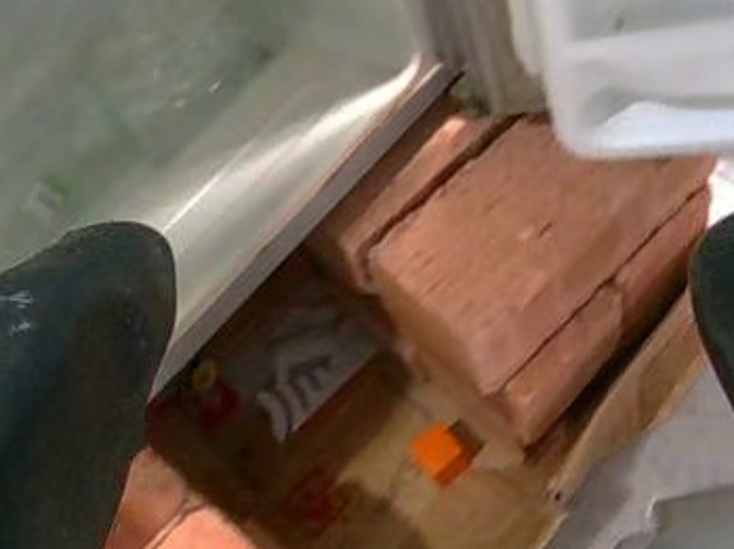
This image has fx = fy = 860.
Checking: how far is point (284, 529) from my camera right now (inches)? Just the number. 24.9
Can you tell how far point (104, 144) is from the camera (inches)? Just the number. 18.4
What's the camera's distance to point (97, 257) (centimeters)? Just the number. 8.4
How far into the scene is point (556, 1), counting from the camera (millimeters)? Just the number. 298
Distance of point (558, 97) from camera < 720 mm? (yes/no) yes
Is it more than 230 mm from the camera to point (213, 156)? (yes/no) yes
